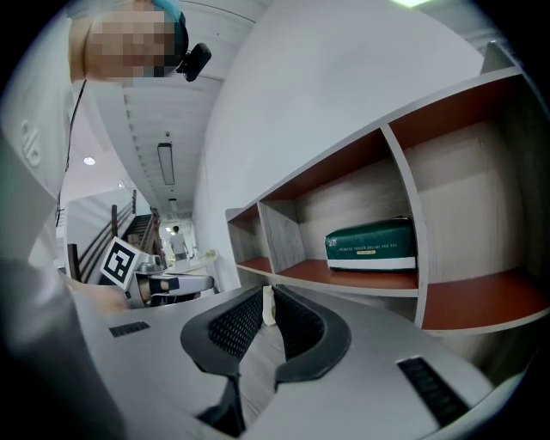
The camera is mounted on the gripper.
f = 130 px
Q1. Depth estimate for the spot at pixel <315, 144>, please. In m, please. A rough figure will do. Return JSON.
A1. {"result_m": 0.33}

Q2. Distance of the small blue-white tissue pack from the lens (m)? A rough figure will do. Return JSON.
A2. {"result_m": null}

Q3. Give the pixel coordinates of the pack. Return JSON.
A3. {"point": [372, 244]}

